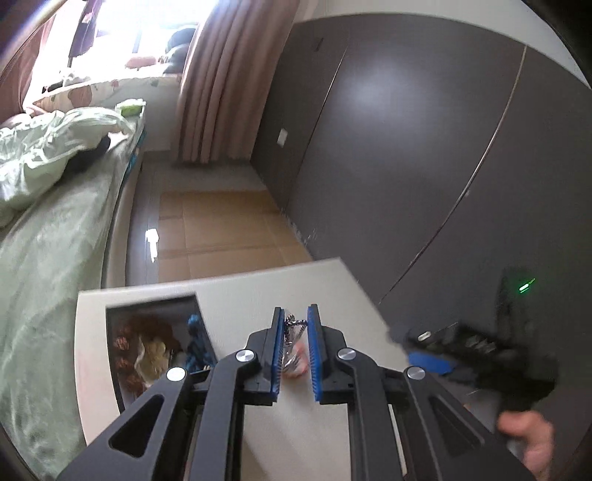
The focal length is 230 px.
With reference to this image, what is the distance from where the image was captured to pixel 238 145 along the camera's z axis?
1.48 m

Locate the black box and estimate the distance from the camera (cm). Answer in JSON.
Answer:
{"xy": [148, 348], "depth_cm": 18.1}

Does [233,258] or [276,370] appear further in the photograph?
[233,258]

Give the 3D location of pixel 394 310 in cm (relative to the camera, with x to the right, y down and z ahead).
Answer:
(34.5, 20.0, 72.3)

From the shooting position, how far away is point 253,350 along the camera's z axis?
0.09 meters

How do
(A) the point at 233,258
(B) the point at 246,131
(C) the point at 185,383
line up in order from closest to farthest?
1. (C) the point at 185,383
2. (A) the point at 233,258
3. (B) the point at 246,131

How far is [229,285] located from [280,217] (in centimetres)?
100.9

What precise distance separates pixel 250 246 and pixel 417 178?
75.8 centimetres

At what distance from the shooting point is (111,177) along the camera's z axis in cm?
45.5

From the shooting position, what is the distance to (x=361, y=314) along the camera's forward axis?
0.34 meters

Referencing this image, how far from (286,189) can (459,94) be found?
1015 millimetres

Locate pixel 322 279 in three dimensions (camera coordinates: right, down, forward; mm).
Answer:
(44, 44, 377)

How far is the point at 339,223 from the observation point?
92.7 centimetres

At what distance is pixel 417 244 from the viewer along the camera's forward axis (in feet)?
2.06

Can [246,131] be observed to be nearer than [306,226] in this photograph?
No

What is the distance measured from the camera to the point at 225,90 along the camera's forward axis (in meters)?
1.11

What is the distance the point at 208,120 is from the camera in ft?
3.93

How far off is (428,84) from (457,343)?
0.75m
